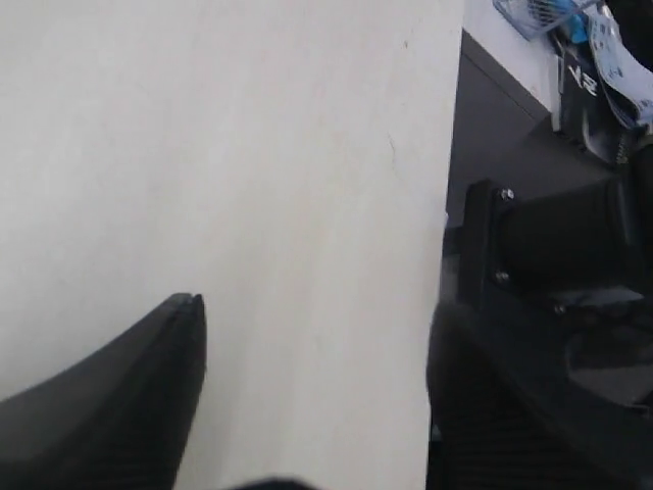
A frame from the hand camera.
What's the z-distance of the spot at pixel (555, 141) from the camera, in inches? Approx. 25.7 inches
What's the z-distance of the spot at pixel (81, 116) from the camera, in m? Approx. 0.271 metres
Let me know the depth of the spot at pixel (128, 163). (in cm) Approx. 27.9 centimetres
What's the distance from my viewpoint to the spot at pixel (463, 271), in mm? Approx. 395 millimetres
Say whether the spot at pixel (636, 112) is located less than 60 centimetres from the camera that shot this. No
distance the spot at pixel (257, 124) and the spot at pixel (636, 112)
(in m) Approx. 0.671 metres
